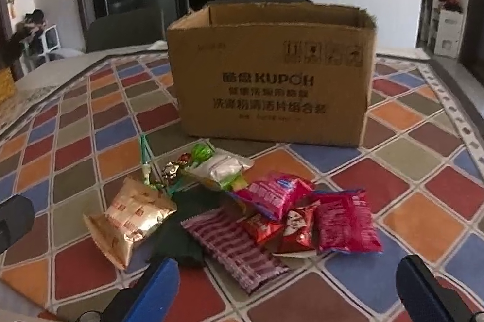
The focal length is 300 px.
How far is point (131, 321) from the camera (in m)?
0.07
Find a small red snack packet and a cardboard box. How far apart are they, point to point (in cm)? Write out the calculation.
Small red snack packet: at (346, 230), depth: about 24.4 cm
Cardboard box: at (273, 72), depth: about 30.8 cm
Offset in the image plane: about 16.8 cm
Depth offset = 30.8 - 24.4 = 6.4 cm
Total distance = sqrt(offset in the image plane^2 + depth offset^2) = sqrt(16.8^2 + 6.4^2) = 18.0 cm
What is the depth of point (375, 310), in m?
0.20
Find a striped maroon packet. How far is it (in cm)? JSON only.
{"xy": [211, 228], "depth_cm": 24.9}
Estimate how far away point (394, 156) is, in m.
0.35
